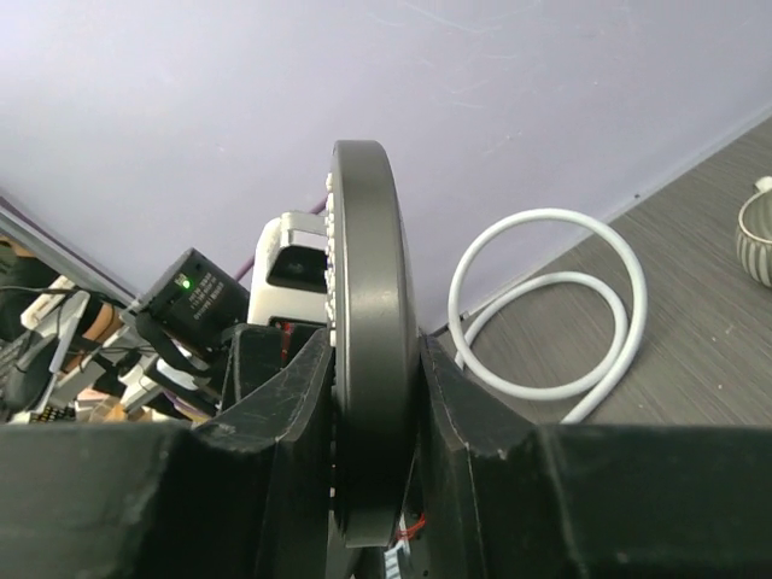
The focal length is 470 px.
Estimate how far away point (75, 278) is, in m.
0.66
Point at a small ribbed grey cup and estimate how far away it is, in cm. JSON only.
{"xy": [752, 220], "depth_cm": 46.9}
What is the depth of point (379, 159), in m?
0.12
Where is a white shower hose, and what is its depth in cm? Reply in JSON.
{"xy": [607, 374], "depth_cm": 51.5}
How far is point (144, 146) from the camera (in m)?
0.61
